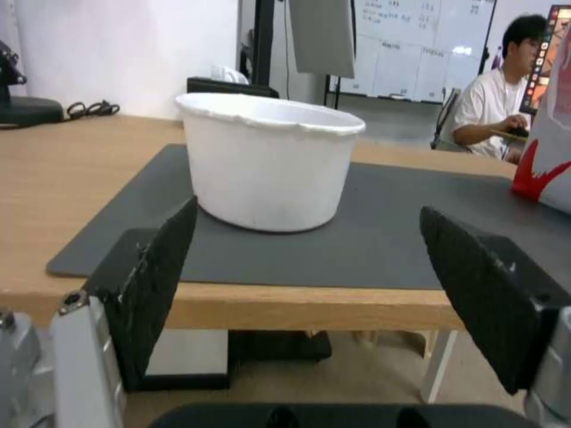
Seen from the camera, of point 466,94 and point 225,269 the further one is point 466,94.
From the lens, point 66,218 is about 31cm away.
The range from the camera to point 491,179 is 69cm.
From the viewpoint, point 518,73 is farther than point 300,134 by approximately 165cm.
